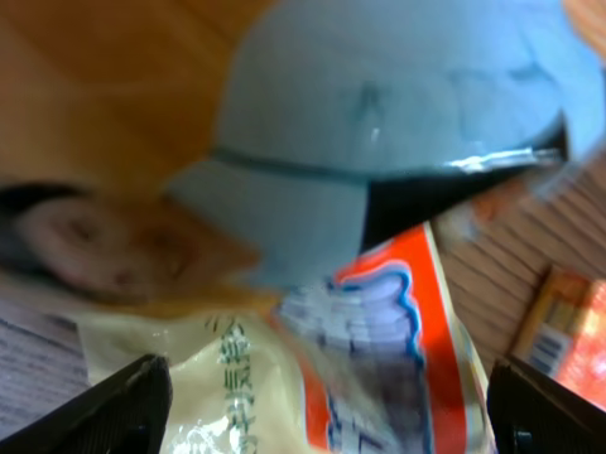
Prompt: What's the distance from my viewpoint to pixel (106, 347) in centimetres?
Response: approx. 10.9 centimeters

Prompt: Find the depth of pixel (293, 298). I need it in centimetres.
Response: approx. 12.1 centimeters

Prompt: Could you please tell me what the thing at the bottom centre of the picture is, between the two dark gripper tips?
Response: It is a shiny plastic packet in pale cream and orange-red, with dark writing on it.

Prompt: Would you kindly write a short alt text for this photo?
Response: Blurry close-up of colourful packaging on a wooden surface

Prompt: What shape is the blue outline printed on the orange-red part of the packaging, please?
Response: It is a wavy, scalloped line.

